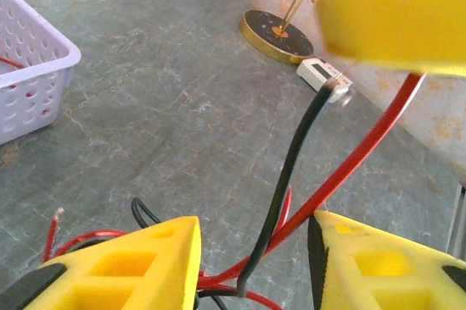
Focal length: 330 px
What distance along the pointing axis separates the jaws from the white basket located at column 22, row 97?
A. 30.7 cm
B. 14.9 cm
B.
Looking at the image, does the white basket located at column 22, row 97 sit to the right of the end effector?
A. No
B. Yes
A.
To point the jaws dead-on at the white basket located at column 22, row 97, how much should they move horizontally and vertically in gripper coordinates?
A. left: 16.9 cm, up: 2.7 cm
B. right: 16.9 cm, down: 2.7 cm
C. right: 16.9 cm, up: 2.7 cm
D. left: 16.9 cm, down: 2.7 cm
D.
